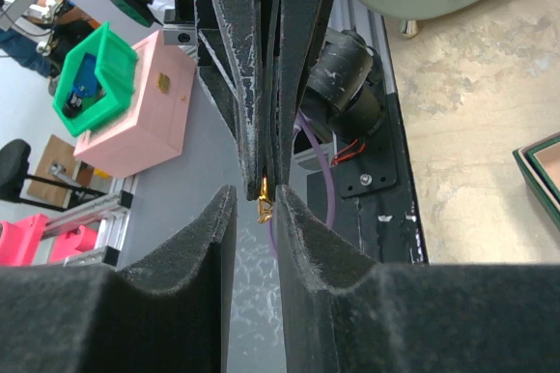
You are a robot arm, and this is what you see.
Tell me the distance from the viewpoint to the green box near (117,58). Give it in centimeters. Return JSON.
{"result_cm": 73.7}

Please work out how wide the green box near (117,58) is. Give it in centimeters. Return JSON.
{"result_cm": 17.5}

